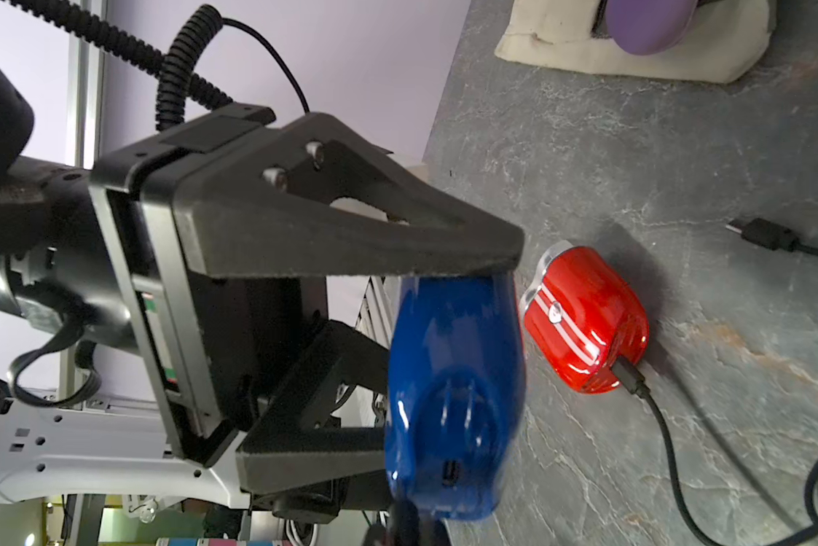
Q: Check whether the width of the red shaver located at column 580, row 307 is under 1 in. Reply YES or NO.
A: NO
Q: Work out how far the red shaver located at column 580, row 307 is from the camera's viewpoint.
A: 0.233 m
